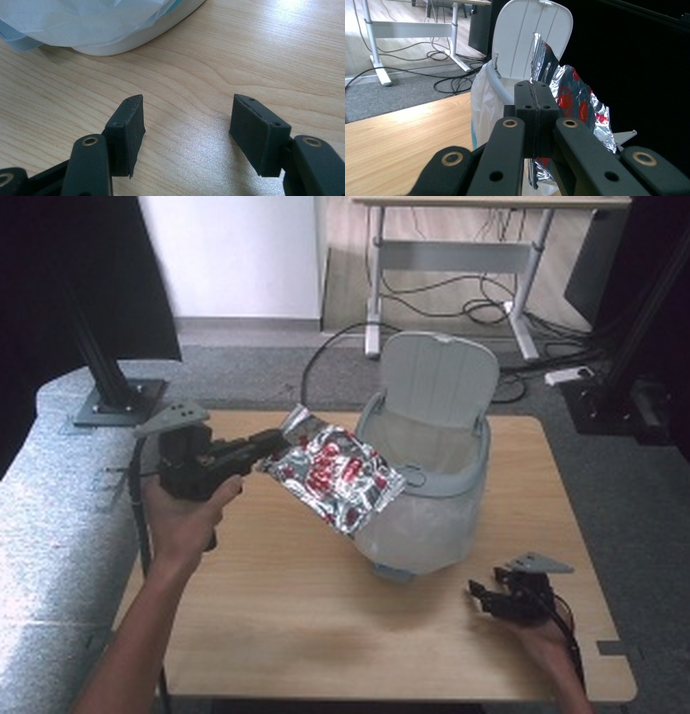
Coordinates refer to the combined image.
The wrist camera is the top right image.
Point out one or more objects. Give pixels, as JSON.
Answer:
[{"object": "foil wrapper", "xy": [573, 101]}]

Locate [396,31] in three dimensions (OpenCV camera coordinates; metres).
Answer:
(-1.091, -0.597, 1.612)

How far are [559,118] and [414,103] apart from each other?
1.553 m

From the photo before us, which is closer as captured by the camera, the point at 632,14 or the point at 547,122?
the point at 547,122

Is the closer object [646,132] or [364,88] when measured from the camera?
[646,132]

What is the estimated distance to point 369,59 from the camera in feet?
5.516

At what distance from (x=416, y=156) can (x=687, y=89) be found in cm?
118.1

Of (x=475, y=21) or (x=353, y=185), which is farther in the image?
(x=475, y=21)

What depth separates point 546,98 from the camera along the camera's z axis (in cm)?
9.9

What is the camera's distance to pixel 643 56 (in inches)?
38.45

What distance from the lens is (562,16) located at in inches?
13.34

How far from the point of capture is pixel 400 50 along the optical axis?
1965 millimetres

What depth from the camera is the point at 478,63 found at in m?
2.193

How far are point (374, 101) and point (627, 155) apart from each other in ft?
5.406

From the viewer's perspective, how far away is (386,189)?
343 mm

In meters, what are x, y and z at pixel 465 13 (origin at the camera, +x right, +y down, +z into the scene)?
(-1.061, -1.707, 3.627)

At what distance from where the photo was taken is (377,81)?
1481 millimetres
